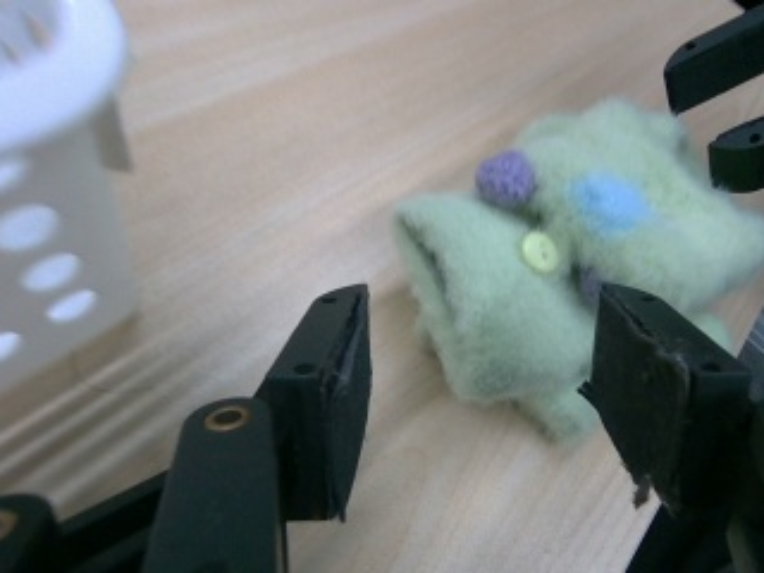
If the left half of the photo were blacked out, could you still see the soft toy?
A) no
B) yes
B)
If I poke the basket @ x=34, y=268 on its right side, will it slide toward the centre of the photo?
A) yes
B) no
B)
